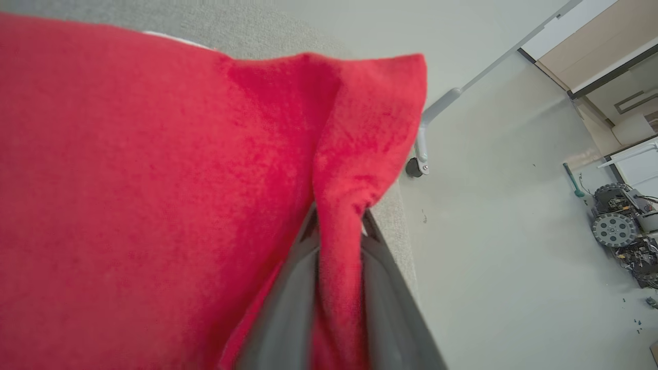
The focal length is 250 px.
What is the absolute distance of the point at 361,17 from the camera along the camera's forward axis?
1.794 ft

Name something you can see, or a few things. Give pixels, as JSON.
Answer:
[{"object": "bench", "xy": [247, 31]}, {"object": "pale floor", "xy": [513, 230]}, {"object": "small wheeled machine", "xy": [617, 225]}, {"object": "garment", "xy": [153, 180]}]

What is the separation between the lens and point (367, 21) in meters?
0.56

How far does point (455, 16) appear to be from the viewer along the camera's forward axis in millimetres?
554

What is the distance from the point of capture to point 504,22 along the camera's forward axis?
56.7cm

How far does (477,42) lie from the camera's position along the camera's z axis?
2.012 ft

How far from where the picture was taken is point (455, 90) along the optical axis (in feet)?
2.44
